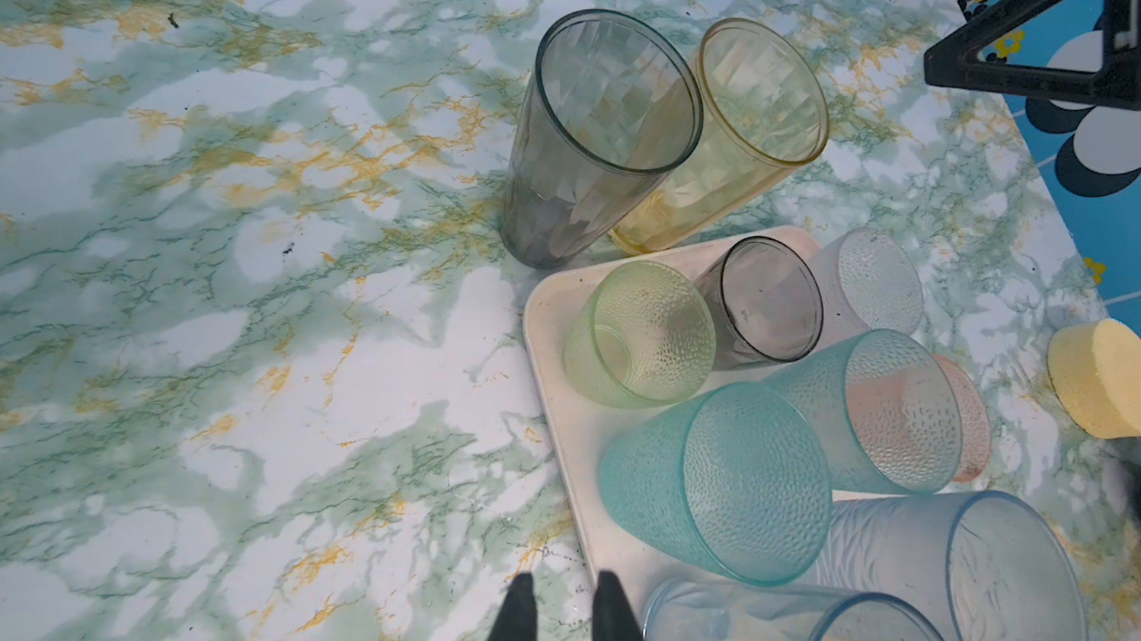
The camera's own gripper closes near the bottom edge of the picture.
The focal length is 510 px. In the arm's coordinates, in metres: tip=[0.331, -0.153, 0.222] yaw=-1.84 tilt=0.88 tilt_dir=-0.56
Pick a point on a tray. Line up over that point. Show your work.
Tray: pixel (583, 425)
Spot straight below the gripper: (432, 544)
Offset right in the picture ≈ 0.087 m
Offset up in the picture ≈ 0.063 m
Picture right, in the arm's axes = (cos(yaw), sin(yaw)) = (cos(-1.84), sin(-1.84)) = (-0.266, -0.964)
Picture up, in the arm's axes = (-sin(yaw), cos(yaw)) = (0.964, -0.266)
Move = offset right · picture right + offset up · picture up = 0.087 · (-0.266, -0.964) + 0.063 · (0.964, -0.266) = (0.038, -0.101) m
Target = tip + move = (0.331, -0.153) + (0.038, -0.101) = (0.369, -0.254) m
Distance to move = √(0.038² + (-0.101)²) = 0.108 m
Already lined up (within 0.02 m)? 0.108 ≥ 0.02, so no
